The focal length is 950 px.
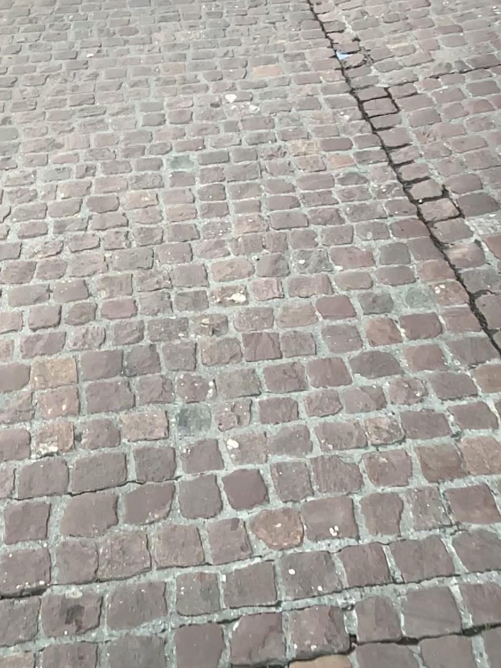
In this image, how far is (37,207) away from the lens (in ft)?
9.19

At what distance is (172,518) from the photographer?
186 centimetres

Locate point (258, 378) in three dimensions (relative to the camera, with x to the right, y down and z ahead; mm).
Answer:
(18, 99, 2163)

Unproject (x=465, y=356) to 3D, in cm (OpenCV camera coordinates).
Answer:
(49, 5, 219)

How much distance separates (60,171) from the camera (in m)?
2.97

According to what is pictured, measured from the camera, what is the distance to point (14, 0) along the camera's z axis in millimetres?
4266

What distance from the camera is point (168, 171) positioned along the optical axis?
2.93m

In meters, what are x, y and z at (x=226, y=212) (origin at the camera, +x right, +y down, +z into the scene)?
(-0.07, -0.35, 2.73)

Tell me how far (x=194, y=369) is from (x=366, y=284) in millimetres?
522

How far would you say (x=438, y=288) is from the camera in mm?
2390

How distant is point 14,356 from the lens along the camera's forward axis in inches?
89.0

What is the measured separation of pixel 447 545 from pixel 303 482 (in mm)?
306

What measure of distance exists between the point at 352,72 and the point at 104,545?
2196 millimetres

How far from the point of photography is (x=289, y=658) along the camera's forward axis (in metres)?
1.61

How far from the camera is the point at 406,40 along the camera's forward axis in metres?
3.59

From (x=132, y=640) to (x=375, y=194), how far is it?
1.55 m
